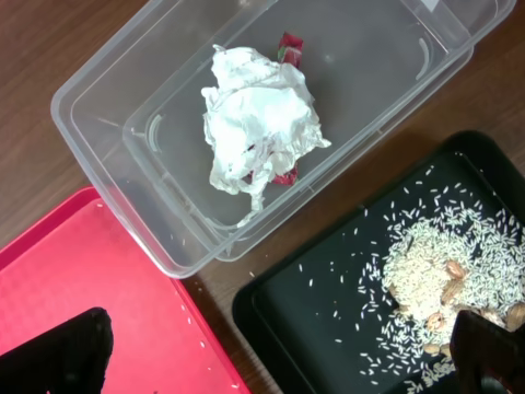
(1) What is the projected distance from the fingertips to the white tissue along the approach direction in centimeters?
Solution: 24.1 centimeters
(2) Which one's nearer to the gripper jaws — the red tray at <73, 267> or the black tray at <288, 324>?
Solution: the black tray
(3) Horizontal alignment with the white tissue requires moving which way, left or right?
Solution: left
